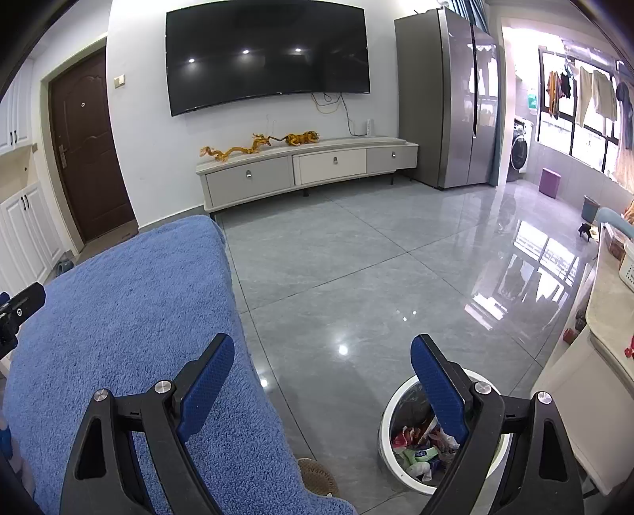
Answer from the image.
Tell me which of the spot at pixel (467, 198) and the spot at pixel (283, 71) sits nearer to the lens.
The spot at pixel (283, 71)
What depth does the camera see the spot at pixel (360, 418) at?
1.8 feet
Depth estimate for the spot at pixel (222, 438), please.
0.5 feet
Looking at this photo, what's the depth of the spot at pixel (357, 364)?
2.3 feet
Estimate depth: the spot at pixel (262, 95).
4.4 feet
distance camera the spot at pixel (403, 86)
5.6 feet
